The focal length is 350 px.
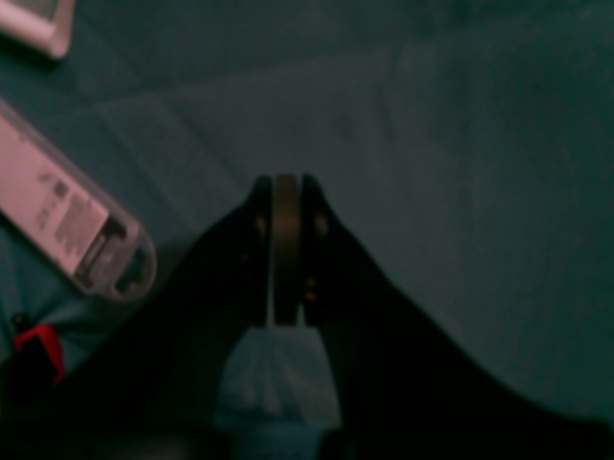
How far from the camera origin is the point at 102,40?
17.1cm

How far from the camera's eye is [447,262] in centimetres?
14.4

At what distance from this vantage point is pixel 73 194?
0.561ft

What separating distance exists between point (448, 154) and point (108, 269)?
170mm

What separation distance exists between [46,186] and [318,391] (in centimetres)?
17.5

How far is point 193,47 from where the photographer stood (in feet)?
0.524

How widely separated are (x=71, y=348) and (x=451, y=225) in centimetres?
22.5

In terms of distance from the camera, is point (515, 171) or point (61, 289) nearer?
point (515, 171)

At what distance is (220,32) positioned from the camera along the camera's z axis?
155 millimetres

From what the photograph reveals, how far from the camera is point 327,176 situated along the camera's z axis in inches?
5.95

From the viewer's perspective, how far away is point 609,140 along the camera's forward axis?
0.124m

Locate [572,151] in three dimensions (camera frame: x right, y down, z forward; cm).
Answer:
(9.3, -2.8, 12.7)

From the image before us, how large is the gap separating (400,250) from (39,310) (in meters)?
0.222

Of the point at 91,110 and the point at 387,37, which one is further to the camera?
the point at 91,110

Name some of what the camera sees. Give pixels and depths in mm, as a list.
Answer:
- white labelled box [43,197]: 175 mm

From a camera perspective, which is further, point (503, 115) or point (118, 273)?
point (118, 273)

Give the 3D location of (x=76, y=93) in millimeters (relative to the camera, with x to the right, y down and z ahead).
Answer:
(-125, -74, 180)

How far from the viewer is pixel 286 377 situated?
0.567 feet
